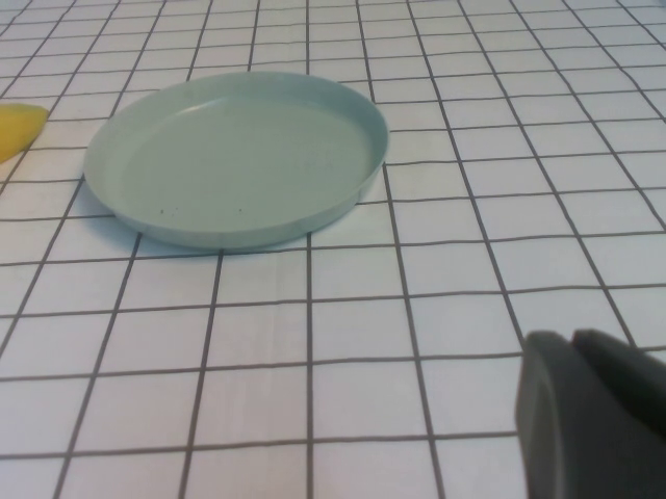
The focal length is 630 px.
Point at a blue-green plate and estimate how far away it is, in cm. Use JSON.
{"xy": [235, 152], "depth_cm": 43.2}
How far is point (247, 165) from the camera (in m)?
0.421
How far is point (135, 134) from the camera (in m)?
0.439
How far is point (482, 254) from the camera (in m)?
0.354
